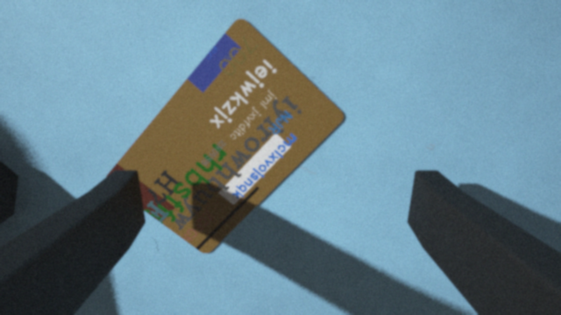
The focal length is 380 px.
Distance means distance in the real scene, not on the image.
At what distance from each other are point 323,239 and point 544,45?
0.11m

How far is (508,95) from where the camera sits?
0.14m

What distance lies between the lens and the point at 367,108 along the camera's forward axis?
0.14 m

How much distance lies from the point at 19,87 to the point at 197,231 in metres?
0.09

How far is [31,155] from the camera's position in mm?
150

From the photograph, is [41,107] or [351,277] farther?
[351,277]

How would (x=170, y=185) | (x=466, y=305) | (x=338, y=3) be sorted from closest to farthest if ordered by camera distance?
1. (x=338, y=3)
2. (x=170, y=185)
3. (x=466, y=305)

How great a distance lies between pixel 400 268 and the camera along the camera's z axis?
0.556 feet

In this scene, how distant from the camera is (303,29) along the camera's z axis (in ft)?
0.44

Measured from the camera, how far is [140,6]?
5.17 inches

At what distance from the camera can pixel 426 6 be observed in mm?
132

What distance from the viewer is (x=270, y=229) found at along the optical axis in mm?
162

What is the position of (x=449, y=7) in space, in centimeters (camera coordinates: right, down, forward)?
(5.9, -5.3, 13.2)

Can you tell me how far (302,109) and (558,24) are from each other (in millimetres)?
96

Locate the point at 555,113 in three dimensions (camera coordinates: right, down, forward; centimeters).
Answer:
(10.6, -1.7, 14.5)

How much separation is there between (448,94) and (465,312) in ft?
0.35

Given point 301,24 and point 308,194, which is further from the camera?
point 308,194
